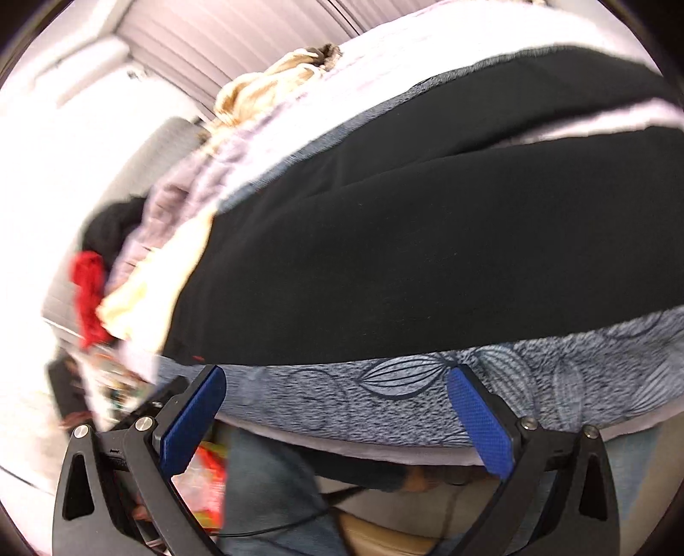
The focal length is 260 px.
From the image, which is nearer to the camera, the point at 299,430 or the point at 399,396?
the point at 399,396

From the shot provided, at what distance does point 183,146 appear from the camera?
4.480ft

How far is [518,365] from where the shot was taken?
103mm

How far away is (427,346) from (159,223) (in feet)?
2.805

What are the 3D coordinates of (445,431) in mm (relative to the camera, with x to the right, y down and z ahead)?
(61, 76, 121)

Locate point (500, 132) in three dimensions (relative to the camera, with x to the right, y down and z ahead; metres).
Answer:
(0.131, -0.127, 0.149)

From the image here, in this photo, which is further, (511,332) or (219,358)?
(219,358)

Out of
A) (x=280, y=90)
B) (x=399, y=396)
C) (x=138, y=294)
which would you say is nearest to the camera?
(x=399, y=396)

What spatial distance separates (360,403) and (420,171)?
0.155 meters

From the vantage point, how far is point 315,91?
57.8 cm

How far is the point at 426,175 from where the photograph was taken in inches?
5.97

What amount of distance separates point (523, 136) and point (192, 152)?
185.8 centimetres

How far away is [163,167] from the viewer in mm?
1241

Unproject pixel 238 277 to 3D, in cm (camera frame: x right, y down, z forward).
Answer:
(-9.8, -1.6, 25.6)

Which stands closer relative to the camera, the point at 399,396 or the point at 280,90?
the point at 399,396

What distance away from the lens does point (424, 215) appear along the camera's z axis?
0.487 feet

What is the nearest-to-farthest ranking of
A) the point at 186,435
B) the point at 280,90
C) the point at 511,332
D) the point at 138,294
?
the point at 186,435, the point at 511,332, the point at 138,294, the point at 280,90

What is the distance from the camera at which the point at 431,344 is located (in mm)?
132

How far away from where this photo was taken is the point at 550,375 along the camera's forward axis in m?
0.092

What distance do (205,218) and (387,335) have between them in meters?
0.548

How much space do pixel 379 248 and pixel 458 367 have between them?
0.090 meters

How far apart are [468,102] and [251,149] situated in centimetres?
65.2

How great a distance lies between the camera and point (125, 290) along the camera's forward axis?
60.3 cm
